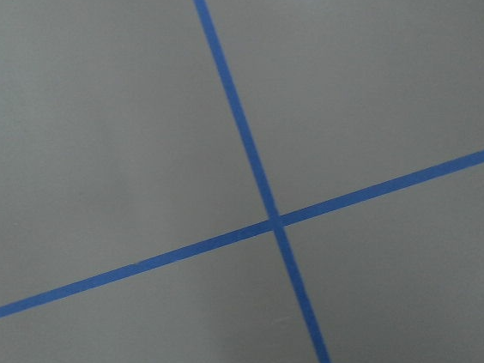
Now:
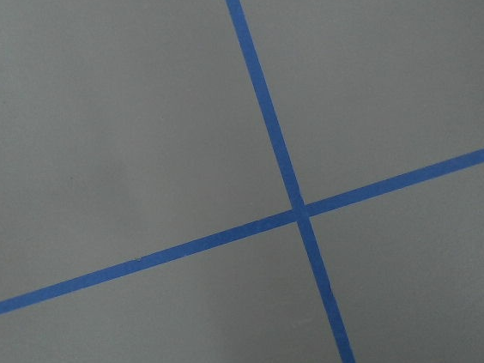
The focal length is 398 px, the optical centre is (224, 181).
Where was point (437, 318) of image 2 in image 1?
[401, 317]
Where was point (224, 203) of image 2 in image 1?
[210, 215]
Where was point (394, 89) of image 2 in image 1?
[355, 114]
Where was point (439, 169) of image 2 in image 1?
[398, 183]
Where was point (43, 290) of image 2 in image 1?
[56, 290]
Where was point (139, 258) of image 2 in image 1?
[138, 263]
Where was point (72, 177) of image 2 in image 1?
[82, 193]
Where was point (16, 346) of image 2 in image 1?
[33, 339]
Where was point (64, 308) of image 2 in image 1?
[74, 306]
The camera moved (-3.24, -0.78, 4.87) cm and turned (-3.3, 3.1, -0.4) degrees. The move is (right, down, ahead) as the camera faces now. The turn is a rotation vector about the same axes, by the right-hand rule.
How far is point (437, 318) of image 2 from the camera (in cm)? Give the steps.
In image 1: (401, 317)
Lens distortion: small
Corrected for the turn = (401, 317) rotated by (3.3, -3.1, 0.4) degrees = (372, 290)
Disparity in x = 372 - 437 = -65 px
Pixels from centre = 372 - 224 = 148 px
Depth = (focal length * move right - pixels from centre * move ahead) / disparity = (398 * (-3.24) - 148 * 4.87) / (-65) = (-1289.52 - 720.76) / (-65) = -2010.28 / (-65) = 30.9 cm
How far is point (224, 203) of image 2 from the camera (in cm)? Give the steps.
In image 1: (210, 215)
Lens distortion: small
Corrected for the turn = (210, 215) rotated by (3.3, -3.1, 0.4) degrees = (188, 192)
Disparity in x = 188 - 224 = -36 px
Pixels from centre = 188 - 224 = -36 px
Depth = (focal length * move right - pixels from centre * move ahead) / disparity = (398 * (-3.24) - (-36) * 4.87) / (-36) = (-1289.52 - (-175.32)) / (-36) = -1114.2 / (-36) = 31.0 cm
